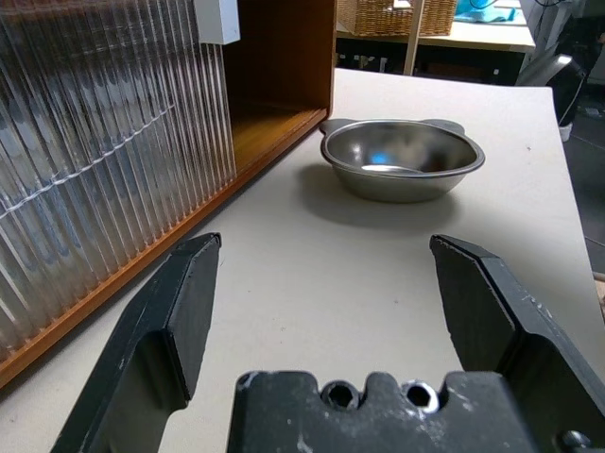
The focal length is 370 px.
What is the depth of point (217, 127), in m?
0.303
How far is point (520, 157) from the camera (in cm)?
41.1
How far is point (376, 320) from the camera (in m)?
0.237
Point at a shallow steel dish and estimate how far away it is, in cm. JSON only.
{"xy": [403, 156], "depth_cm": 38.4}
